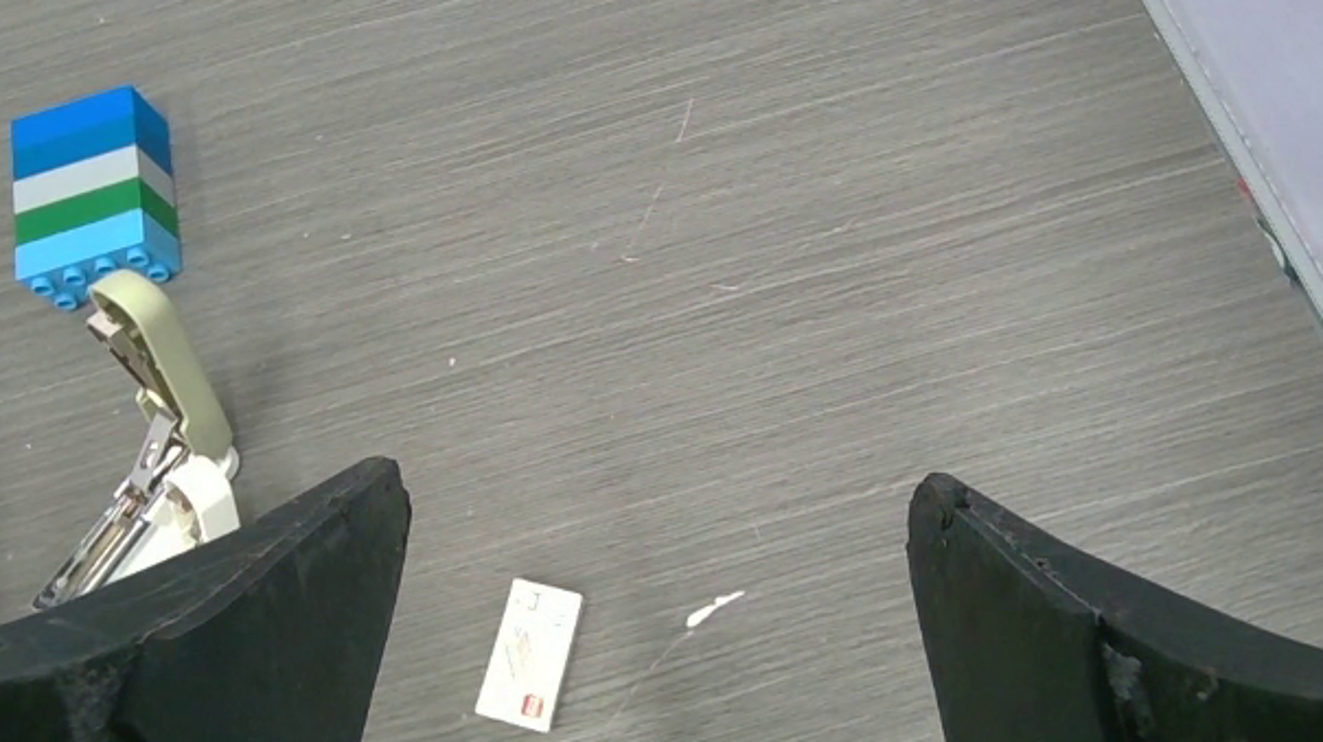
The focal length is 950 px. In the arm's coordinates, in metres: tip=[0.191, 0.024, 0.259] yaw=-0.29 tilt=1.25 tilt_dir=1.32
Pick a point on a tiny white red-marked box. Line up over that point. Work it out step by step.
Tiny white red-marked box: at (526, 666)
Spot straight below the gripper: (737, 650)
Offset right in the image ≈ -0.082 m
Offset up in the image ≈ -0.007 m
Image right, in the arm's axes = (cos(yaw), sin(yaw)) = (cos(-0.29), sin(-0.29)) = (0.958, -0.286)
Image up, in the arm's axes = (-sin(yaw), cos(yaw)) = (0.286, 0.958)
Move = offset right × image right + offset up × image up = -0.082 × (0.958, -0.286) + (-0.007) × (0.286, 0.958) = (-0.081, 0.017) m
Goal = tip + move = (0.191, 0.024) + (-0.081, 0.017) = (0.110, 0.041) m
Length of the move = √((-0.081)² + 0.017²) = 0.083 m
Lined up already (within 0.02 m)? 0.083 ≥ 0.02, so no
